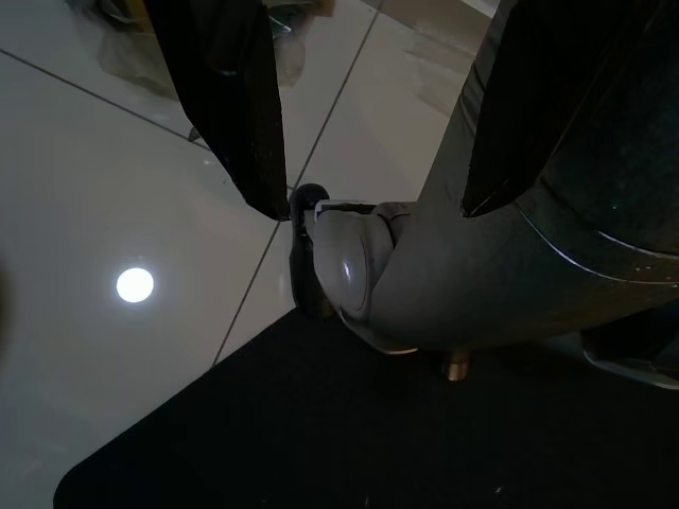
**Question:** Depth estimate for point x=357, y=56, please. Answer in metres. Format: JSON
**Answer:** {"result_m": 0.688}

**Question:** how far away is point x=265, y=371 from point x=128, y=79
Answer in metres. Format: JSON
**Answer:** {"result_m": 0.454}

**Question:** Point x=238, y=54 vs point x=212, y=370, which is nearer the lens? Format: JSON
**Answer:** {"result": "point x=238, y=54"}

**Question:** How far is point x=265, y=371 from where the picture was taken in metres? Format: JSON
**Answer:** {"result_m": 0.569}

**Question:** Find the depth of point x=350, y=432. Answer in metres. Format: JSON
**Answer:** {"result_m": 0.583}

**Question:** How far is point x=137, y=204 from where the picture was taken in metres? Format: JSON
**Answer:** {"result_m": 0.578}

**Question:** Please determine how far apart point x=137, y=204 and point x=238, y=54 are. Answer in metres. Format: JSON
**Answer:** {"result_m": 0.575}

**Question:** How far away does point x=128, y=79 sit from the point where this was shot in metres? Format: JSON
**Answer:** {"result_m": 0.591}

